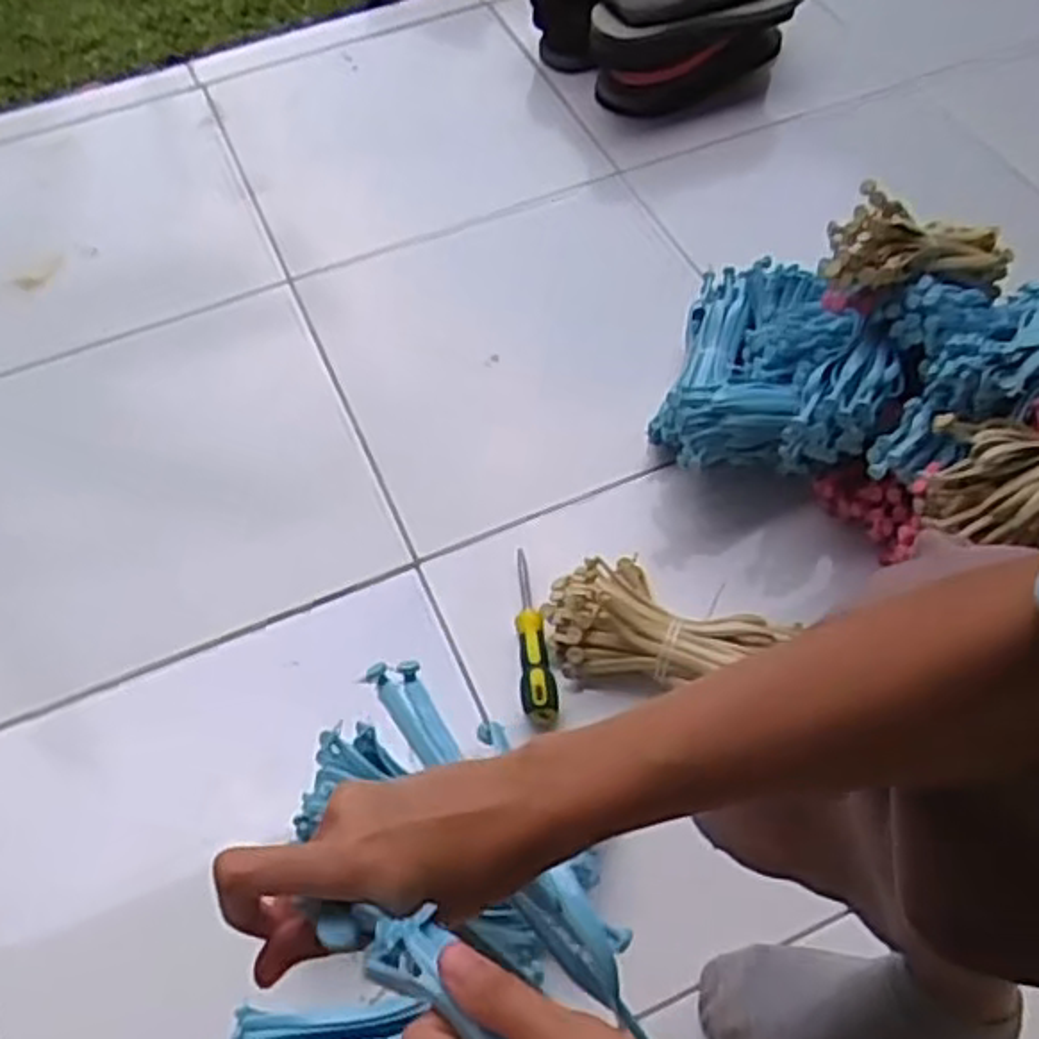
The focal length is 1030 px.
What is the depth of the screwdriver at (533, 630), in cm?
84.1
